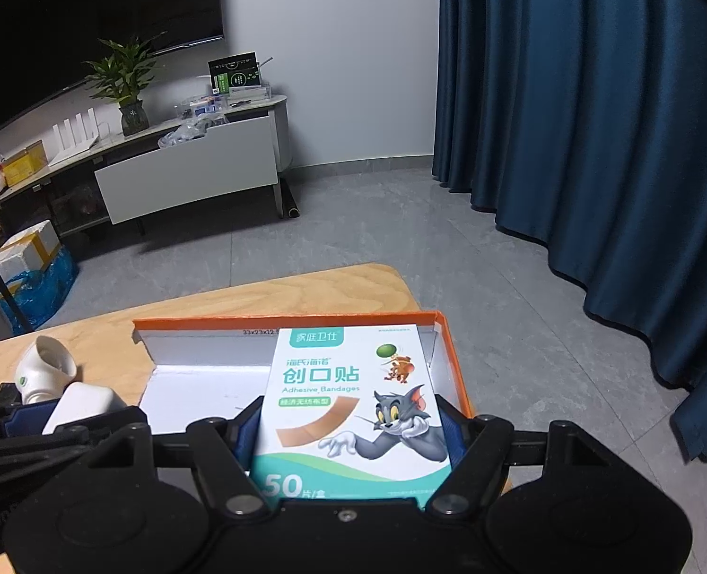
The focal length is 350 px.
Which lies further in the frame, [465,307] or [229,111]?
[229,111]

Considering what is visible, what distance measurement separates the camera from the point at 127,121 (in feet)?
3.202

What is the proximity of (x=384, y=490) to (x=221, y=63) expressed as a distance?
1.455 meters

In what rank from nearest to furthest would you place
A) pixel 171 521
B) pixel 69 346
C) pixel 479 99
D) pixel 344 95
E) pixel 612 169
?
pixel 171 521 < pixel 69 346 < pixel 612 169 < pixel 479 99 < pixel 344 95

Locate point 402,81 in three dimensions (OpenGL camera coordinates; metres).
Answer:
(0.218, 0.922, -1.359)

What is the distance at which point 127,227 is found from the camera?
134.3cm

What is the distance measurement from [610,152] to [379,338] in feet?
2.976

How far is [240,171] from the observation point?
103.8cm

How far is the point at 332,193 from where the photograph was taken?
4.742 feet

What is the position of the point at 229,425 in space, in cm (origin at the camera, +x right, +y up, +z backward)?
(-3.7, -4.1, -9.4)

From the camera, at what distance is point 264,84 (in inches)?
46.92

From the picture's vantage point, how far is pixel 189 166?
970 mm

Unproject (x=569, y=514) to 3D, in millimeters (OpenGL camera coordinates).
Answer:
(38, -38, -43)

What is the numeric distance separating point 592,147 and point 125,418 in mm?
1030

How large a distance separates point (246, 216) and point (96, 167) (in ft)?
2.048

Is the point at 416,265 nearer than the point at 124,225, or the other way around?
the point at 416,265

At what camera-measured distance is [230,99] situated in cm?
110.1

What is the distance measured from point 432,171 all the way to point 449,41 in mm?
628

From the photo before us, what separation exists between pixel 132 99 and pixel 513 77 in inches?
51.91

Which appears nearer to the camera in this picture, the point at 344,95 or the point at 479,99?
the point at 479,99

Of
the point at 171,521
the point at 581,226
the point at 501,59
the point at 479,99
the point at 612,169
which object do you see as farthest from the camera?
the point at 479,99

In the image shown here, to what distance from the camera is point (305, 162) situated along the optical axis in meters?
1.542

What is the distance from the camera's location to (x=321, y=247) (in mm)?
1109
